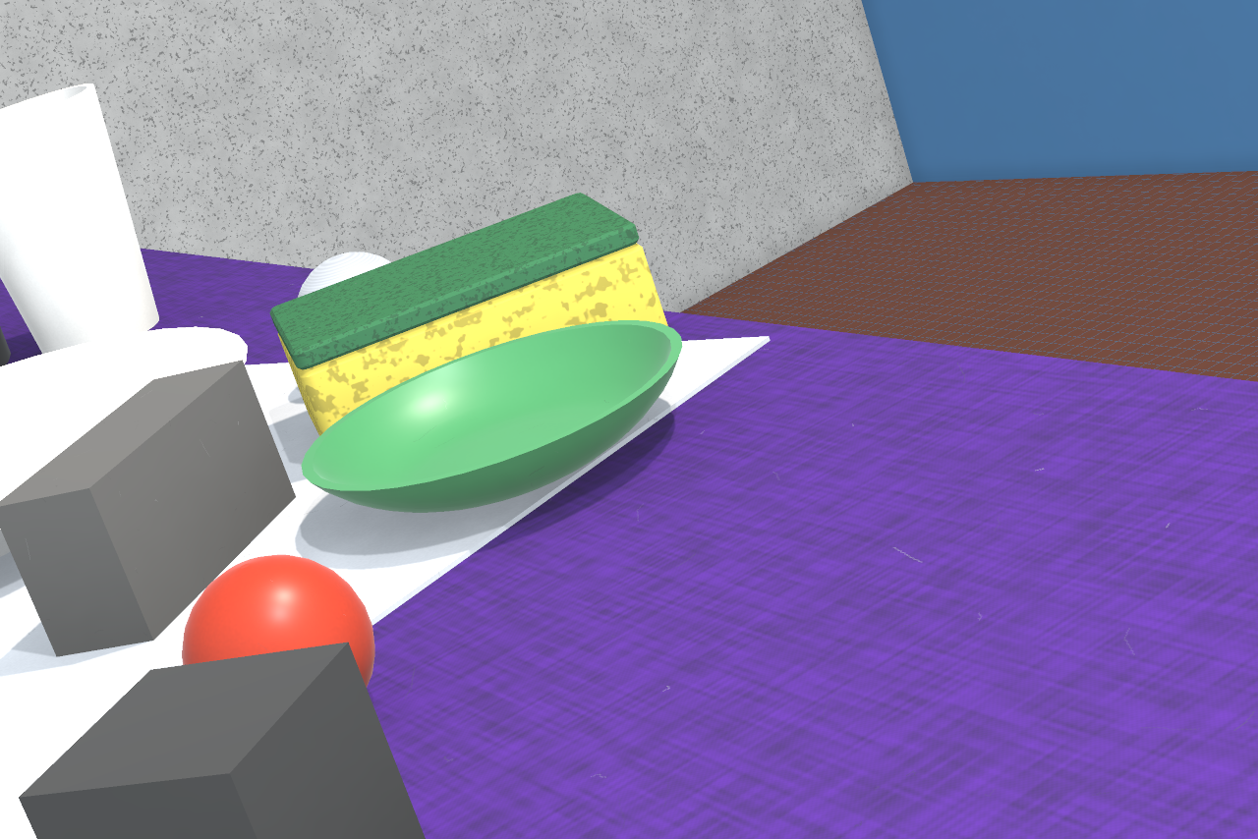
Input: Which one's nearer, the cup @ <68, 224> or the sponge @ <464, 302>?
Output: the sponge
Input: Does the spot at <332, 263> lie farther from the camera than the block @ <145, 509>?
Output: yes
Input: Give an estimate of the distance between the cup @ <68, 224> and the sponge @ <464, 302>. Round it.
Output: 30 centimeters
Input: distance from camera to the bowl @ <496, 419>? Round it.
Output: 62 centimeters
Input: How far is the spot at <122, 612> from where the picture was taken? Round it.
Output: 55 centimeters
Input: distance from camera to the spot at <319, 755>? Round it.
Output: 38 centimeters
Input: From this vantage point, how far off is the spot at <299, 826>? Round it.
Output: 37 centimeters
